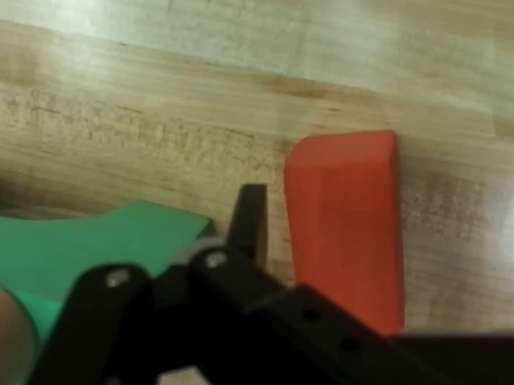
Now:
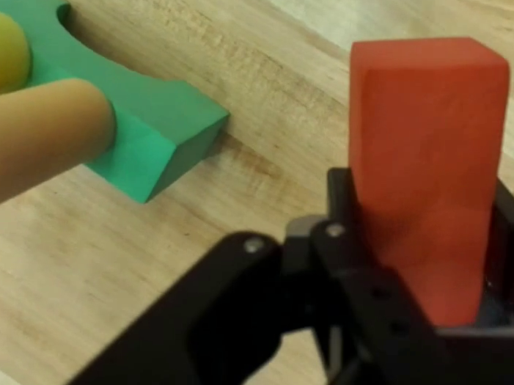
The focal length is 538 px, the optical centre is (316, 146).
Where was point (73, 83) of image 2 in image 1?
out of view
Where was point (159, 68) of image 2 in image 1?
[104, 195]
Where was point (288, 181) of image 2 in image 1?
hidden
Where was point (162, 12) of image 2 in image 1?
[79, 124]
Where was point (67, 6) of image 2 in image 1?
out of view
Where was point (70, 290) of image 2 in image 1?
out of view
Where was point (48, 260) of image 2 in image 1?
out of view
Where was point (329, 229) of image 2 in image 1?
on the gripper
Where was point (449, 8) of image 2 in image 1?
out of view
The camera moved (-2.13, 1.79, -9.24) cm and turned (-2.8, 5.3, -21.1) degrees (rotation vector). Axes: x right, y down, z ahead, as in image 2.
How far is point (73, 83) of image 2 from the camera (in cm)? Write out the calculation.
Match in image 1: out of view, so can't triangulate
Depth by eye ~ 23.8 cm
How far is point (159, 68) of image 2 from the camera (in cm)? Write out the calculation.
Match in image 1: (104, 195)
Lens distortion: small
Corrected for the turn = (104, 195) rotated by (2.8, -5.3, 21.1) degrees = (46, 78)
Parallax in x = 46 - 159 = -113 px
Pixels from centre = 46 - 316 = -270 px
Depth = (focal length * move right - pixels from centre * move ahead) / parallax = (538 * (-2.13) - (-270) * (-9.24)) / (-113) = (-1145.94 - 2494.8) / (-113) = -3640.74 / (-113) = 32.2 cm
